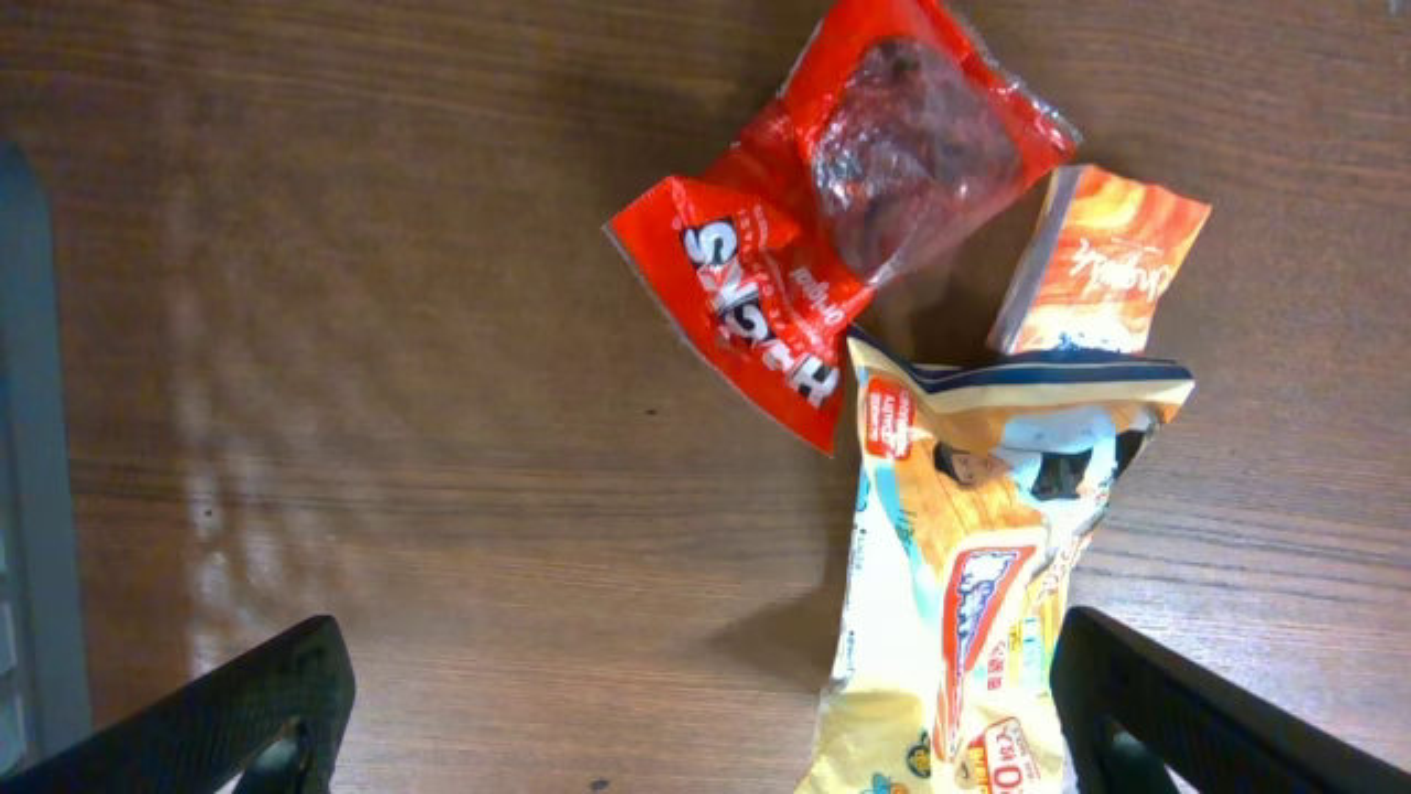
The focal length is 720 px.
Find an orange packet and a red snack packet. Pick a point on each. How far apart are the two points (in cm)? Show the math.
Orange packet: pixel (1118, 228), depth ≈ 25.6 cm
Red snack packet: pixel (905, 140), depth ≈ 24.2 cm
Difference in the image plane ≈ 8.5 cm
Depth difference = 25.6 - 24.2 = 1.4 cm
Distance = sqrt(difference in the image plane^2 + depth difference^2) = sqrt(8.5^2 + 1.4^2) = 8.6 cm
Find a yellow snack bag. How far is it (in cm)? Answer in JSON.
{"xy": [1002, 444], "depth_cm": 24.7}
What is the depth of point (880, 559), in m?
0.275
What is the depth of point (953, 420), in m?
0.256
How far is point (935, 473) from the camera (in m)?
0.241
